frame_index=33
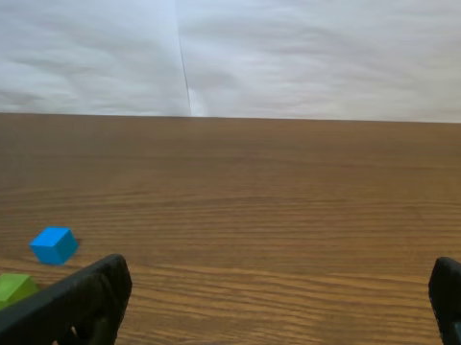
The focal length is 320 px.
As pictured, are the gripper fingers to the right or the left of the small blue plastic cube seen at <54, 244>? Right.
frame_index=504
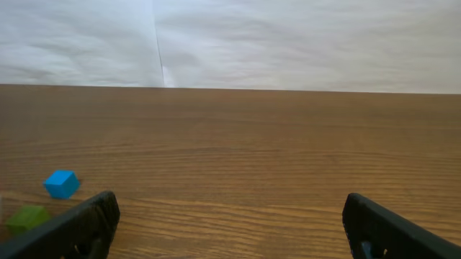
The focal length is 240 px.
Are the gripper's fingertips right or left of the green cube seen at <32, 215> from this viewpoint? Right.
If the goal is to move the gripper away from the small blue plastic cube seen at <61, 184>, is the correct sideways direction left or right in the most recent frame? Right.
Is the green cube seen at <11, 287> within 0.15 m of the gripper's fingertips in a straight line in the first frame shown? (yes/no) No.
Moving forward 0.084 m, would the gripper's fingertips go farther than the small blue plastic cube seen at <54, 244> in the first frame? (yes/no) No.
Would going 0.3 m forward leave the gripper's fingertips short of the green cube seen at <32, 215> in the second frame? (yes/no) No.
